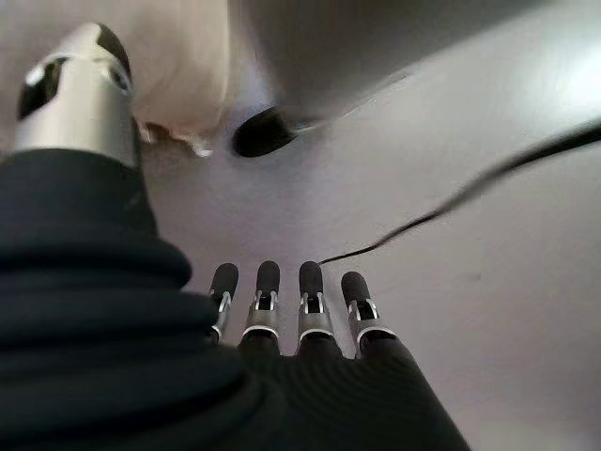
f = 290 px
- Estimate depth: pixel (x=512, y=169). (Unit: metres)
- 0.584 m
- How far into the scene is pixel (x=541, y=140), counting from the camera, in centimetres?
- 57.2 cm
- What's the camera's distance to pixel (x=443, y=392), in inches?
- 28.2 in
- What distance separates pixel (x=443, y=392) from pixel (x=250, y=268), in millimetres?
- 553 mm
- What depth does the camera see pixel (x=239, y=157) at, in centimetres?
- 57.5 cm
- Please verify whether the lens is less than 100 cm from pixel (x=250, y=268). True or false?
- true
